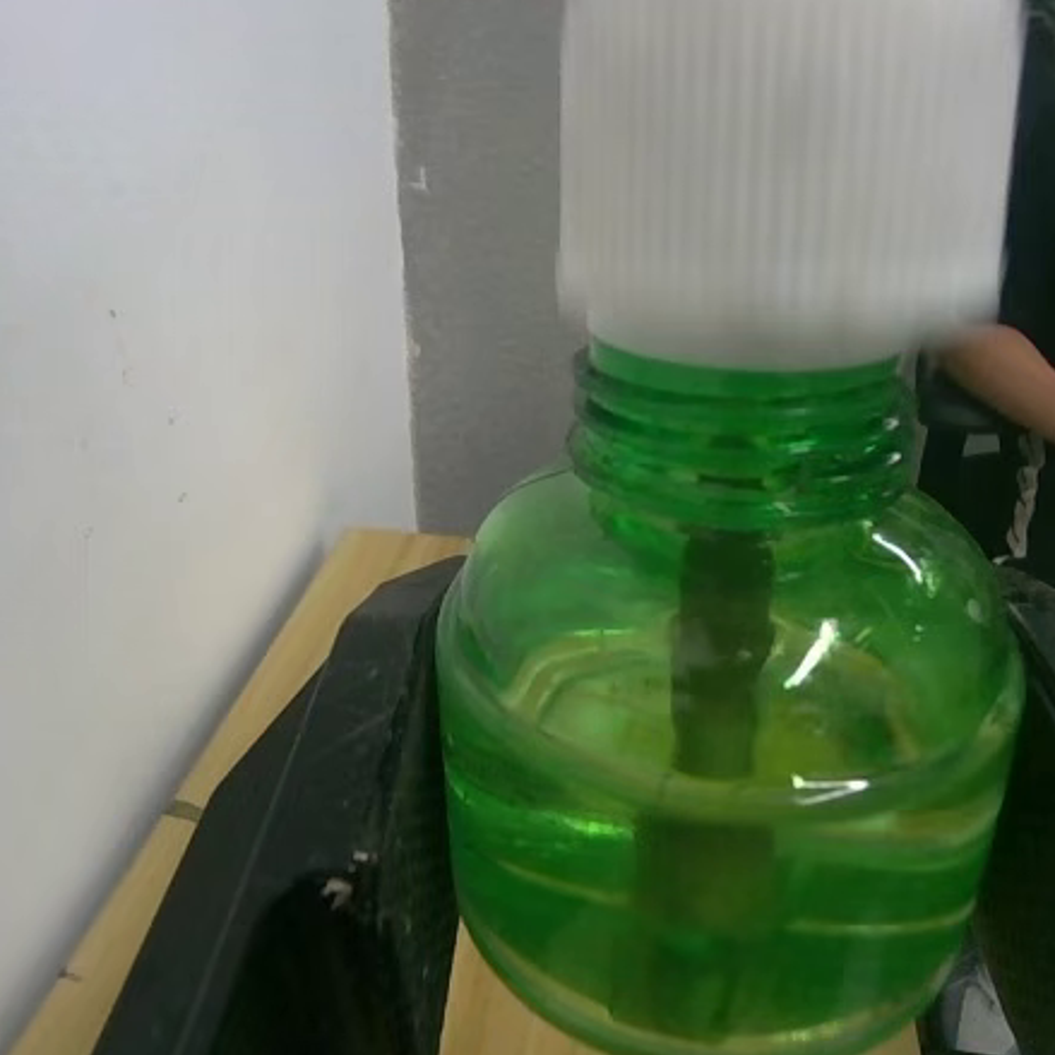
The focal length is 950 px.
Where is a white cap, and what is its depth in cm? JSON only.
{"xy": [791, 92], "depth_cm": 5.5}
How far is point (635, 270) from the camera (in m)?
0.060
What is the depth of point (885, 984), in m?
0.067
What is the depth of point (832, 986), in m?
0.066
